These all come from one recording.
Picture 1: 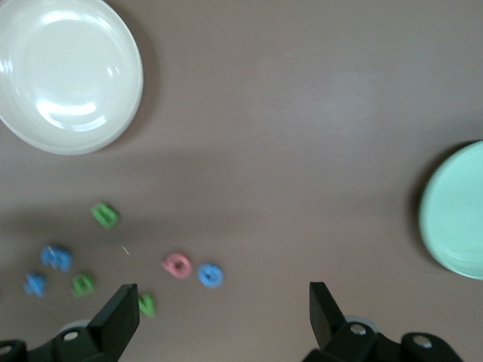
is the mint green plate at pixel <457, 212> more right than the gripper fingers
Yes.
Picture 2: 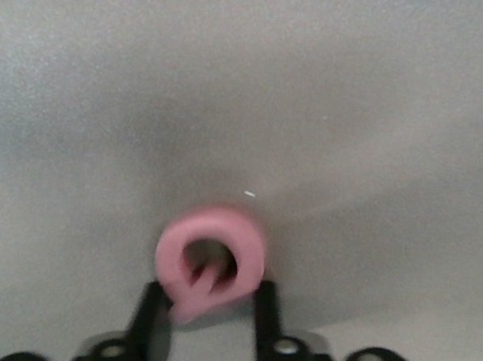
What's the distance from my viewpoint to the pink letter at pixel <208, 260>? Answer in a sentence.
The camera is 15.3 cm from the pink letter at pixel <208, 260>.
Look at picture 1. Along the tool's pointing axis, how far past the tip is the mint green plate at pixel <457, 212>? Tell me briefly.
24.5 cm more.
